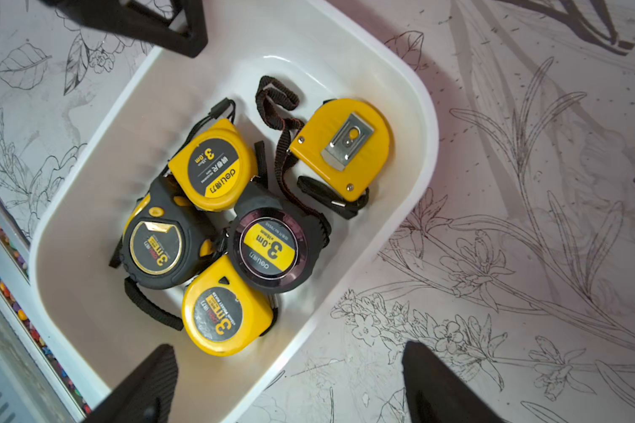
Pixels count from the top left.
what's the side-to-side gap from the fingers to the round black tape measure near <275, 236>
In inches, please.
Answer:
left by 0.4
What's the left-right separation from the fingertips to the strap near <154, 312>? In inches, please.
Answer:
left by 4.3
